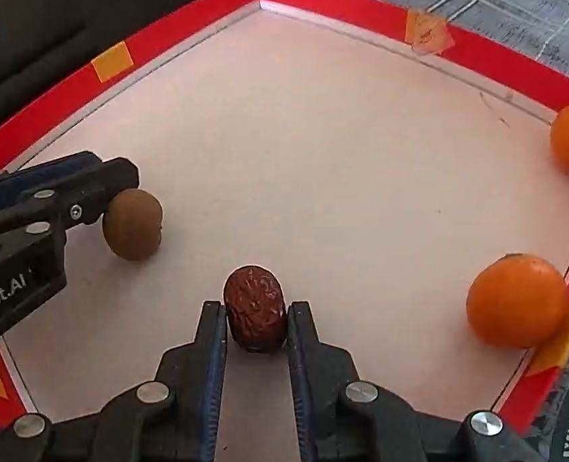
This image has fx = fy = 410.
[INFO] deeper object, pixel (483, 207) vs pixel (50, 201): pixel (483, 207)
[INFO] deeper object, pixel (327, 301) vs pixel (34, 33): pixel (34, 33)
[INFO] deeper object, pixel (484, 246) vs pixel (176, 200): pixel (176, 200)
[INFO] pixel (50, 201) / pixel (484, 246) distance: 148 millimetres
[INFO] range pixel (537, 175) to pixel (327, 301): 107 millimetres
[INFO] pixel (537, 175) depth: 153 millimetres
